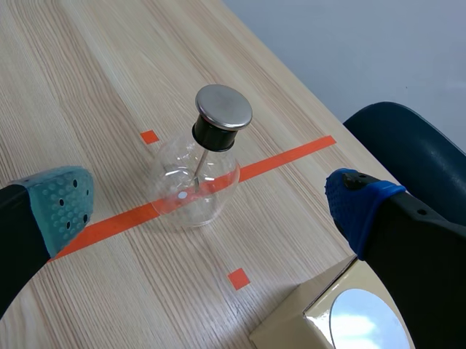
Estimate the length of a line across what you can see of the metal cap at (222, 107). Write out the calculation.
Real size ≈ 4.8 cm
Edge pixels: (197, 96), (250, 119)
Size in the image = √((250 - 197)² + (119 - 96)²) = 58 px
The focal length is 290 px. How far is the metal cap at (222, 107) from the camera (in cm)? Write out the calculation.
Distance = focal length × real size / size in the image = 290 × 4.8 / 58 = 24.0 cm
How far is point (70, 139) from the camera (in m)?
0.344
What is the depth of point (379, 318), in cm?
22.1
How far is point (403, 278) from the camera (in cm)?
7.7
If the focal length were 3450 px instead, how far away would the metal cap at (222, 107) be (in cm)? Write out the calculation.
Distance = focal length × real size / size in the image = 3450 × 4.8 / 58 = 285.5 cm
